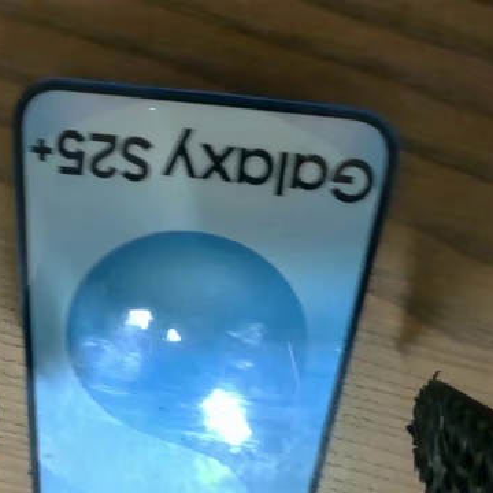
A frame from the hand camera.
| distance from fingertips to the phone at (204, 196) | 2 in |
